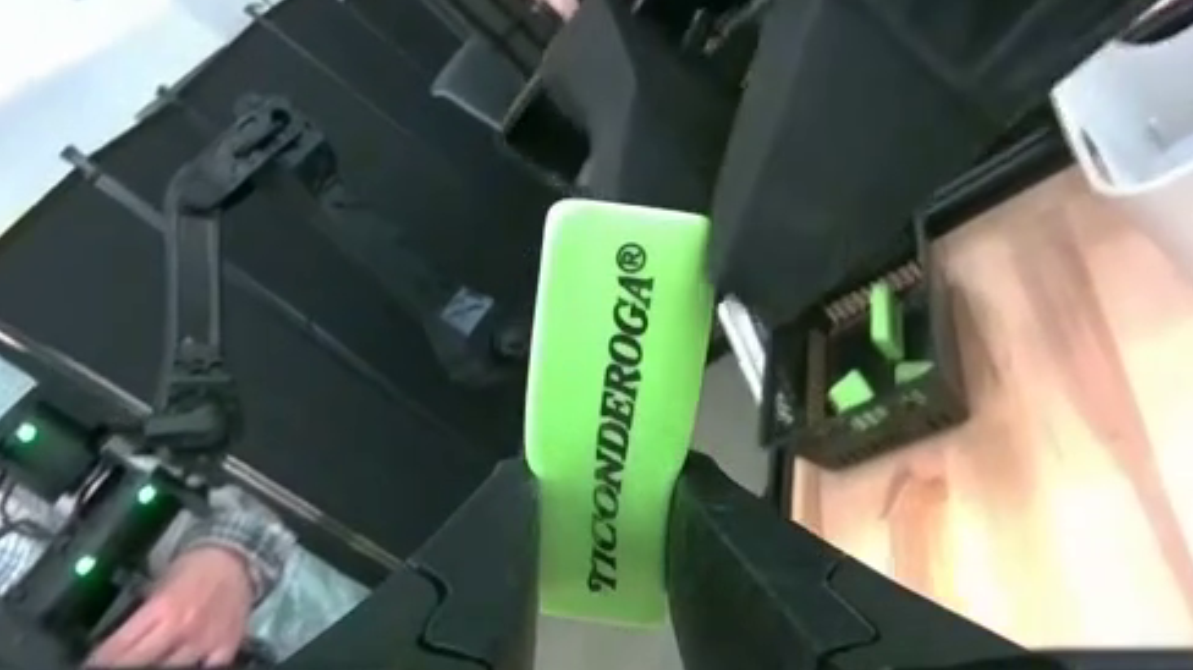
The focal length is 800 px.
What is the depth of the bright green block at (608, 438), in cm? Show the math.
Actual span ≈ 5.1 cm
Edges: (586, 620), (636, 207)
Span in pixels = √((636 − 586)² + (620 − 207)²) = 416 px
Distance = focal length × actual span ÷ span in pixels = 800 × 5.1 ÷ 416 = 9.8 cm
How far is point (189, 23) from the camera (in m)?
3.65
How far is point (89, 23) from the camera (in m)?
3.42
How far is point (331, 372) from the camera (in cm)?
256.2
